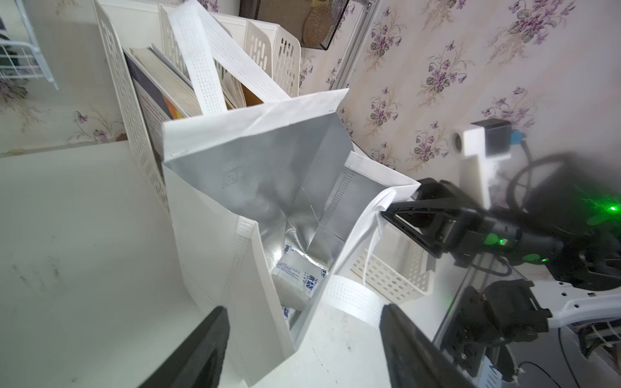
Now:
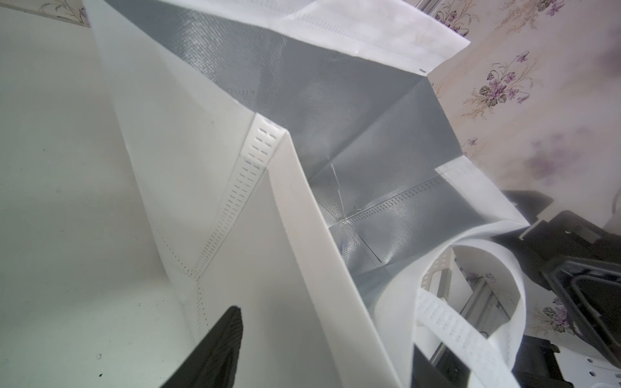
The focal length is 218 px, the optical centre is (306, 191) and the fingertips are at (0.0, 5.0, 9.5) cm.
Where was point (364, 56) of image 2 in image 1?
[293, 122]
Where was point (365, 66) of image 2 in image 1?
[297, 126]
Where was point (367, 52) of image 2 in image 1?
[294, 120]
